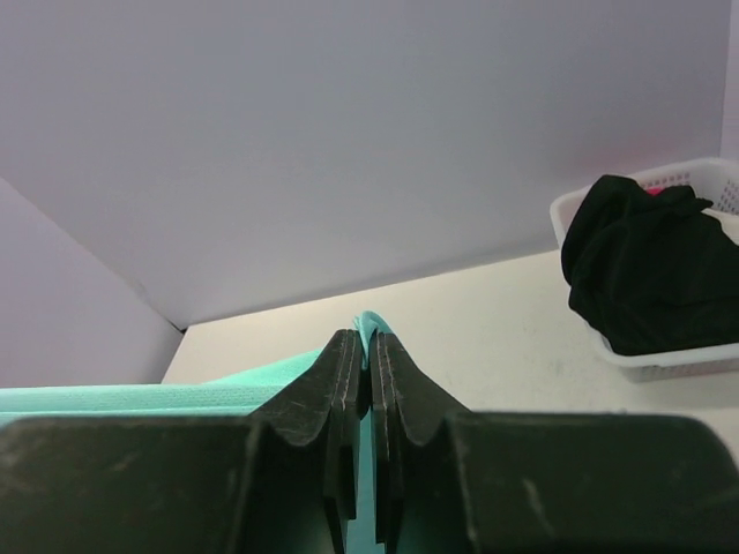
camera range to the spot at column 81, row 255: 992 mm
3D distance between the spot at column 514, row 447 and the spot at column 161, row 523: 23 mm
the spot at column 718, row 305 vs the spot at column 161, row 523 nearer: the spot at column 161, row 523
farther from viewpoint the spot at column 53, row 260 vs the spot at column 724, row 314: the spot at column 53, row 260
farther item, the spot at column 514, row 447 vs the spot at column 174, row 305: the spot at column 174, row 305
